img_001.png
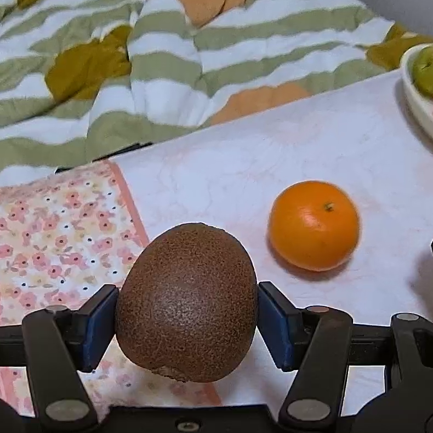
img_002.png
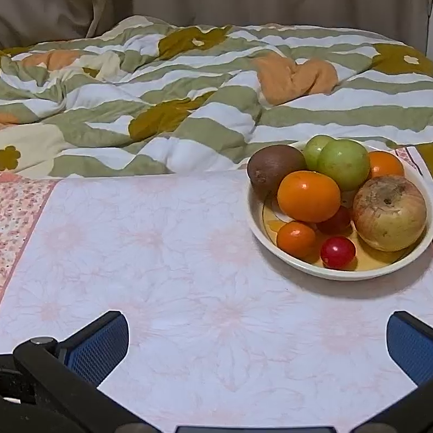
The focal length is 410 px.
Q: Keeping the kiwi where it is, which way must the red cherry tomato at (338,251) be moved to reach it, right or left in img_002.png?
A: left
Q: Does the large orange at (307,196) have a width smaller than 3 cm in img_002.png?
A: nope
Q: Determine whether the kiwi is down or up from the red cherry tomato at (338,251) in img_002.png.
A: up
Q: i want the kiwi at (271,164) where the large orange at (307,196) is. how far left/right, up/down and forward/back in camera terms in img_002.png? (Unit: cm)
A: 3.1 cm to the right, 3.4 cm down, 3.7 cm back
